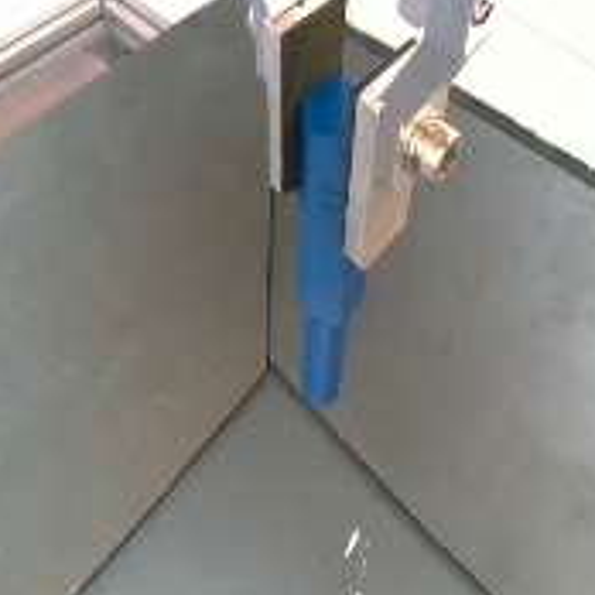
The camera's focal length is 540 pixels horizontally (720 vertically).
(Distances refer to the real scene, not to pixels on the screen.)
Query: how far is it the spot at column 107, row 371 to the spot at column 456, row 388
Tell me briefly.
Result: approx 22.7 cm
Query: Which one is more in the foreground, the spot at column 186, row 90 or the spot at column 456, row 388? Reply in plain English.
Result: The spot at column 456, row 388, by the look of it.
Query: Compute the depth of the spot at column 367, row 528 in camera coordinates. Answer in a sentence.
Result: It's 37.7 cm away.
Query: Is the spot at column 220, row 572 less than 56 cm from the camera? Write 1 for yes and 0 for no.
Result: 1
